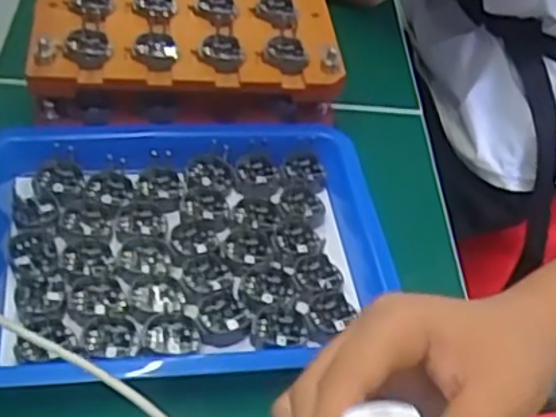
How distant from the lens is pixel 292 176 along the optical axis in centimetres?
46.7

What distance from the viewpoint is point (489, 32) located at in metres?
0.713

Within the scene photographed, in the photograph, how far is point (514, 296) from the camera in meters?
0.309

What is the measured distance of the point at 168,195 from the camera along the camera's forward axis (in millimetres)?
445

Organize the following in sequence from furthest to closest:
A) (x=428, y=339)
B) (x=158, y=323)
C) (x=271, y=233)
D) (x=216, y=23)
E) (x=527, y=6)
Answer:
(x=527, y=6) → (x=216, y=23) → (x=271, y=233) → (x=158, y=323) → (x=428, y=339)

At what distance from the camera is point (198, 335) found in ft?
1.263

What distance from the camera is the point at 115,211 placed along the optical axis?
0.433m

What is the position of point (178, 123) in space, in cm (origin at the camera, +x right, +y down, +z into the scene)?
(-6.2, -5.3, 48.5)

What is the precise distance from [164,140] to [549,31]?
0.391 meters

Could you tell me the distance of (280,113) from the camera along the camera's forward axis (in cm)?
50.8

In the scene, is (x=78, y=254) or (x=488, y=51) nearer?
(x=78, y=254)

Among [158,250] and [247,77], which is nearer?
[158,250]

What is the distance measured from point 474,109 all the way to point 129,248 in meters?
0.392

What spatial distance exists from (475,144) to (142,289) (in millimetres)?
403

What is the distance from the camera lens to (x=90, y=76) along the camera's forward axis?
17.77 inches

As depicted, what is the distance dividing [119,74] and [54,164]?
0.212ft

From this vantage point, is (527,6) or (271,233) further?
(527,6)

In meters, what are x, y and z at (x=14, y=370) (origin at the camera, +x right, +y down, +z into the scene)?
(-0.118, 0.072, 0.342)

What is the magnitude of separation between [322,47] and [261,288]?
16.6cm

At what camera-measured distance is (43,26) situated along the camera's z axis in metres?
0.477

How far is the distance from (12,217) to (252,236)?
0.131 meters

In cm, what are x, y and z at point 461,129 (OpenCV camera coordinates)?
(16.5, -7.1, 70.4)

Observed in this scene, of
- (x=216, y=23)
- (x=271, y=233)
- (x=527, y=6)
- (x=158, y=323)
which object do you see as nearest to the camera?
(x=158, y=323)
